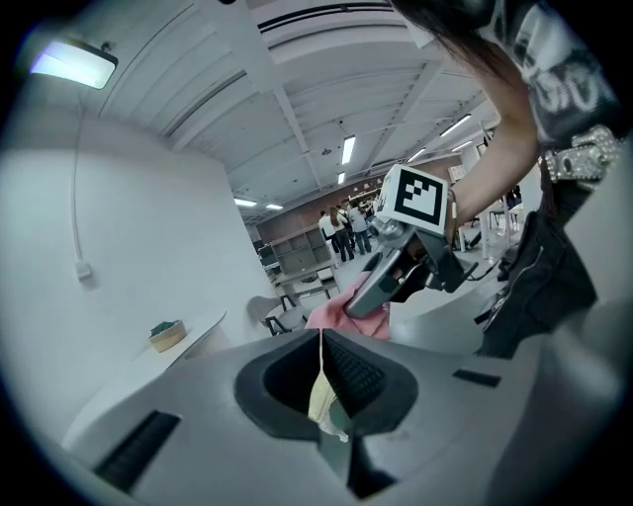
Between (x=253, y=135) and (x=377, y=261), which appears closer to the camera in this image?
(x=377, y=261)

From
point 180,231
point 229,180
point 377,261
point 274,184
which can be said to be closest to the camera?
point 377,261

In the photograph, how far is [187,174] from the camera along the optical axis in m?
1.249

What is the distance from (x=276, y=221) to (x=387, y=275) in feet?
18.377

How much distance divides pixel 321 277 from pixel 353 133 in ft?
9.922

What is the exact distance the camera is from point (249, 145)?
195.7 cm

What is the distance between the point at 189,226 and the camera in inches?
46.35

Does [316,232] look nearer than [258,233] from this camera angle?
Yes

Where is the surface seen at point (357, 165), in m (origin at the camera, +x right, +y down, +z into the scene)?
(1.364, -3.032, 4.545)

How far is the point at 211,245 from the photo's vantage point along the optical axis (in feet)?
4.604

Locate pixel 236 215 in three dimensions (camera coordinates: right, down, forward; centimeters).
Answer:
(-120.4, -57.7, 203.8)

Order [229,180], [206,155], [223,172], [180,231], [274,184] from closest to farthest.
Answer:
[180,231] → [206,155] → [223,172] → [229,180] → [274,184]

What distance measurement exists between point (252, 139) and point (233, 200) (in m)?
0.996

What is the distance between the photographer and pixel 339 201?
5074 mm

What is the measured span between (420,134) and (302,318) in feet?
18.220

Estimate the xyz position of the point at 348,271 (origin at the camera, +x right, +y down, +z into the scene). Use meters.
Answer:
(0.730, 0.397, 3.427)

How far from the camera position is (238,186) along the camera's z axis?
307.1cm

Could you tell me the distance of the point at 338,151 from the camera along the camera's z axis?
3302 millimetres

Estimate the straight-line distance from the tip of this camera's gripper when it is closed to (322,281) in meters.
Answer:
2.172

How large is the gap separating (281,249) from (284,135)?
1.941 metres

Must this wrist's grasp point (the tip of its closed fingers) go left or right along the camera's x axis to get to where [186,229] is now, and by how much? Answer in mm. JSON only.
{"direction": "left", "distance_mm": 1248}

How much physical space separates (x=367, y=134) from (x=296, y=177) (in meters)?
2.221

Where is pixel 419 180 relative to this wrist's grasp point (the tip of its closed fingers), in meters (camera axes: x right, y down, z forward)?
(0.101, -0.132, 0.021)

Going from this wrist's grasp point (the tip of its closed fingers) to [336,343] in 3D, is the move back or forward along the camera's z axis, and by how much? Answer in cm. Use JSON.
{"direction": "back", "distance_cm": 2.3}

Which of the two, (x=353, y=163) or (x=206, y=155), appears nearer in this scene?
(x=206, y=155)

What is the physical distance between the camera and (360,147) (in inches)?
133.55

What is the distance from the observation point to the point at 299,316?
1612mm
